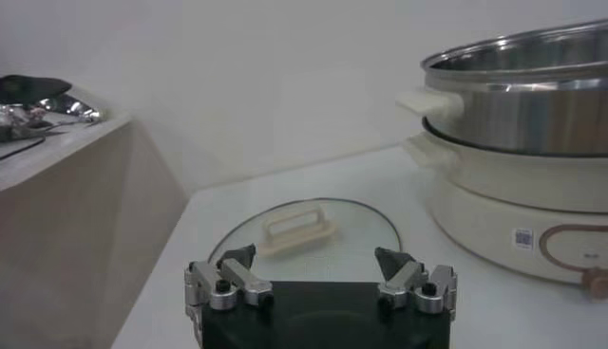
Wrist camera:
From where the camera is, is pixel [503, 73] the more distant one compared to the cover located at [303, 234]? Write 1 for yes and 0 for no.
0

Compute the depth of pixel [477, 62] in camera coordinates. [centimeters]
43.9 cm

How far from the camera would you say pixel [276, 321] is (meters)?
0.130 m

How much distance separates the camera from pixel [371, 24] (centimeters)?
60.5 cm

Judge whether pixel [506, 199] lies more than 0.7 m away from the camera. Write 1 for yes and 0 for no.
0

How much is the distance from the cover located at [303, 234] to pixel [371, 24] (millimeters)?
434 mm

